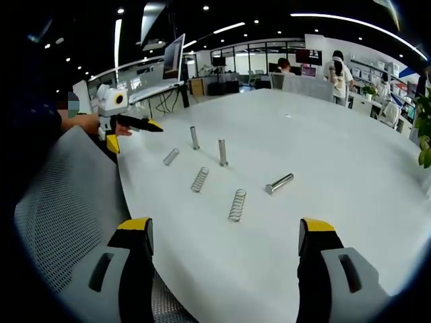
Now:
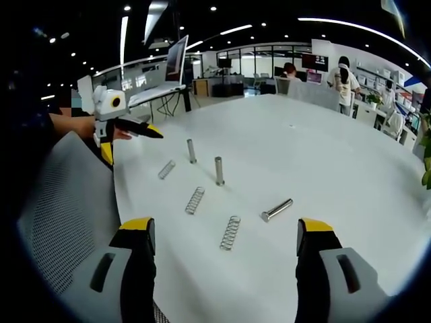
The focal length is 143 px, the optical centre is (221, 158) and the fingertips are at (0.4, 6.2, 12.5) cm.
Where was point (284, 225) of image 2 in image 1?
[287, 197]
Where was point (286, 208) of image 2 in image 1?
[288, 181]
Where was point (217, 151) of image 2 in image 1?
[218, 138]
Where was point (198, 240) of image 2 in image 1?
[206, 215]
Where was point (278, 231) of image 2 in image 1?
[282, 204]
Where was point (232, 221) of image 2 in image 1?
[238, 195]
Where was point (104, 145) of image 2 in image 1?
[109, 137]
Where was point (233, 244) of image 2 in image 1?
[241, 216]
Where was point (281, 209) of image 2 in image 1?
[284, 182]
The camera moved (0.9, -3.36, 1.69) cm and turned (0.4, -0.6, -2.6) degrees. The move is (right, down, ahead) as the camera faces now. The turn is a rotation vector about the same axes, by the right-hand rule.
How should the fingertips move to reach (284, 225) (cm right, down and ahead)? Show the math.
In image 1: (287, 197)
Lens distortion: too large to triangulate
Depth ≈ 18.3 cm
Right of the camera ≈ 9.5 cm
Down from the camera ≈ 10.0 cm
Offset = (right, down, depth) - fingertips = (9.5, 10.0, 18.3) - (0.4, 6.2, 12.5) = (9.1, 3.8, 5.8) cm
Between the fingers? no
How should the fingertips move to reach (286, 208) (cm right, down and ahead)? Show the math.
In image 1: (288, 181)
Lens distortion: too large to triangulate
Depth ≈ 20.8 cm
Right of the camera ≈ 10.7 cm
Down from the camera ≈ 8.2 cm
Offset = (right, down, depth) - fingertips = (10.7, 8.2, 20.8) - (0.4, 6.2, 12.5) = (10.3, 2.0, 8.3) cm
Between the fingers? no
